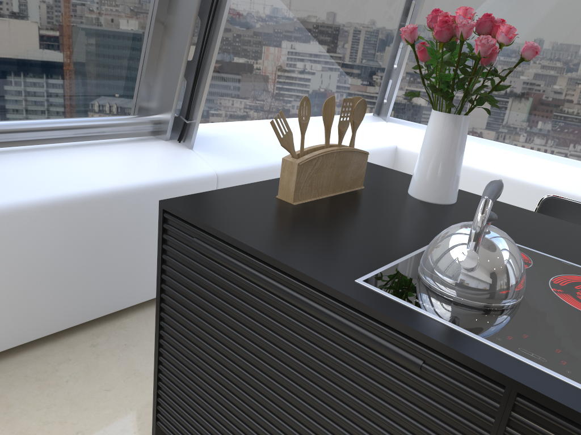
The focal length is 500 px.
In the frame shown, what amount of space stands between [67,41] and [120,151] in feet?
1.65

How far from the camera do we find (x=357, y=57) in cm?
362

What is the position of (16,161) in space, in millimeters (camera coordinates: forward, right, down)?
(1977, -1076, -222)

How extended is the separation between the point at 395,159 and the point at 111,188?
2.26 metres

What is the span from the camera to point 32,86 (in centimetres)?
212

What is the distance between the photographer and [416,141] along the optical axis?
3.70m

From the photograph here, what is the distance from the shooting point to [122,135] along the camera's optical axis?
7.88 ft

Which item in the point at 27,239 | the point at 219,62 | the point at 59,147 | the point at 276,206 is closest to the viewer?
the point at 276,206

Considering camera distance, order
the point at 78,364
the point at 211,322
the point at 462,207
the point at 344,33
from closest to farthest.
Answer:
the point at 211,322 → the point at 462,207 → the point at 78,364 → the point at 344,33

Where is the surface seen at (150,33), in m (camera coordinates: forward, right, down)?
(2.35, -0.66, -0.86)

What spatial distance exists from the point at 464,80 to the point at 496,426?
3.30ft

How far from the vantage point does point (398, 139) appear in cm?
377

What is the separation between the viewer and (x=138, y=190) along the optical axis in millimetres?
2139

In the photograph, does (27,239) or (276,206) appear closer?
(276,206)

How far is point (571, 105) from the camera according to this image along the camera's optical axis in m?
3.24

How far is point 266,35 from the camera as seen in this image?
2884mm

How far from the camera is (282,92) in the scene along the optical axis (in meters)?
3.27

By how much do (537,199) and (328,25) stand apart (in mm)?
1692

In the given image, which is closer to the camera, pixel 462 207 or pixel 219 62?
pixel 462 207

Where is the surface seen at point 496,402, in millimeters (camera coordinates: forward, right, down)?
(820, 335, 303)

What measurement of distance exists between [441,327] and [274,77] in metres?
2.50

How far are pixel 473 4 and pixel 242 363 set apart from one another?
3.11 metres
